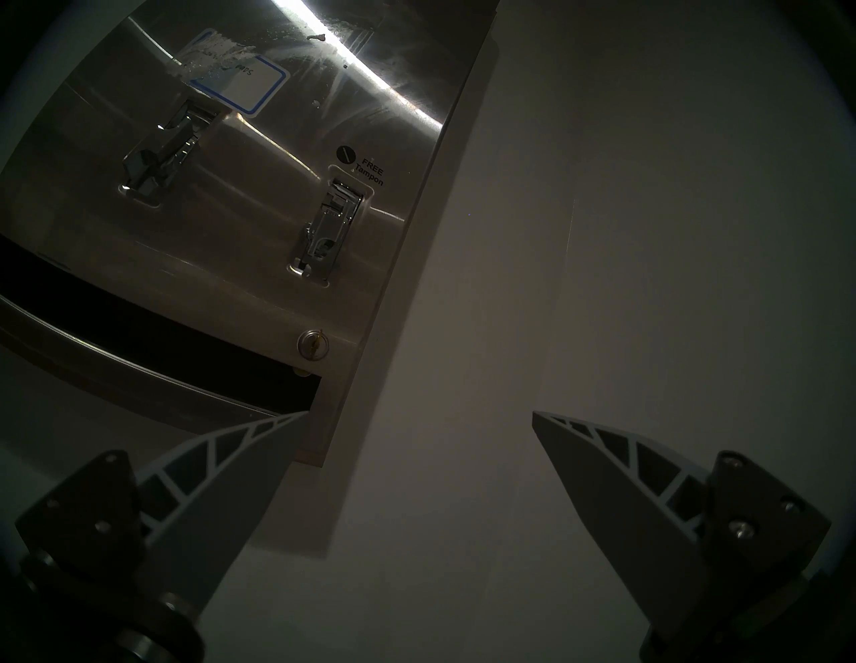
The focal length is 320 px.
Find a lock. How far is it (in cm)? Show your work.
Position in the image: (314, 344)
Edges: (297, 348), (329, 342)
Size in pixels = √((329 − 297)² + (348 − 342)²) = 33 px
Actual size ≈ 2.2 cm
Depth = focal length × actual size ÷ size in pixels = 320 × 2.2 ÷ 33 = 21.3 cm
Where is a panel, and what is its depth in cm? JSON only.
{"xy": [258, 277], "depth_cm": 21.7}
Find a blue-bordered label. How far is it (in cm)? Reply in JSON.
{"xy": [241, 83], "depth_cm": 21.3}
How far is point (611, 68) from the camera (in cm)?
54.1
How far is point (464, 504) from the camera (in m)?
0.35
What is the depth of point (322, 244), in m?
0.24
